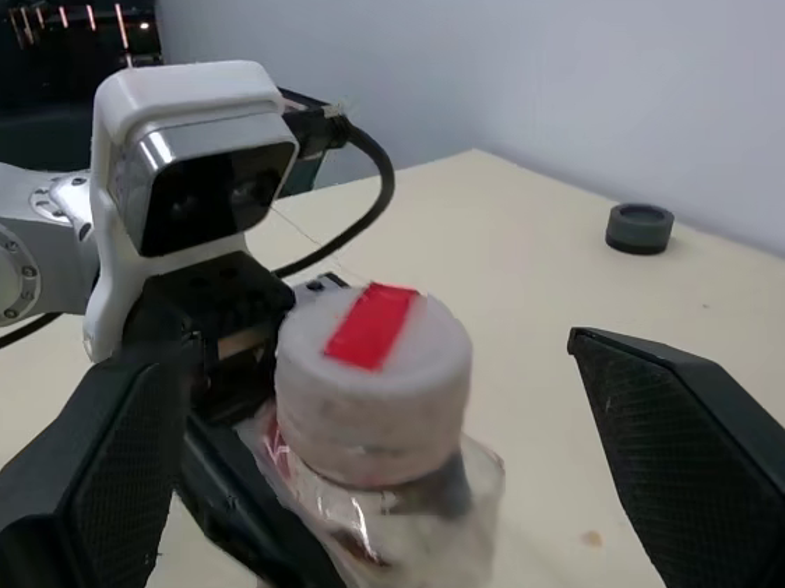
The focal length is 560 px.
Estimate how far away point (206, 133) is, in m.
0.13
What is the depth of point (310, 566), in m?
0.12
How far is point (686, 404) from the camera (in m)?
0.07
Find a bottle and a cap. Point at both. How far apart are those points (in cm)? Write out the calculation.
Bottle: pixel (363, 449), depth ≈ 10.4 cm
Cap: pixel (383, 428), depth ≈ 10.2 cm
Gap across the image ≈ 0.6 cm
Depth gap = 10.4 − 10.2 = 0.2 cm
Total distance = √(gap across the image² + depth gap²) = √(0.6² + 0.2²) = 0.6 cm
